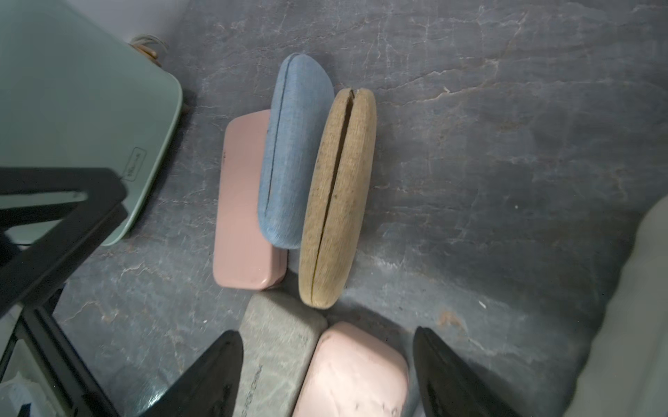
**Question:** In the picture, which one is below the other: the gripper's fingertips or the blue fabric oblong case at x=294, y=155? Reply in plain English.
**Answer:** The gripper's fingertips appear below the blue fabric oblong case at x=294, y=155 in the picture.

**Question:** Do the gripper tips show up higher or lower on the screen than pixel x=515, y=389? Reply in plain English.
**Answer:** The gripper tips are higher in the frame.

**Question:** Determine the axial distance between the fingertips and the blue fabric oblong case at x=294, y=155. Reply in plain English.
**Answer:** 0.114 m more.

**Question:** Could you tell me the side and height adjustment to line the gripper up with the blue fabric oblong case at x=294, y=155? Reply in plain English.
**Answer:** That's 0.027 m to the left and 0.041 m up.

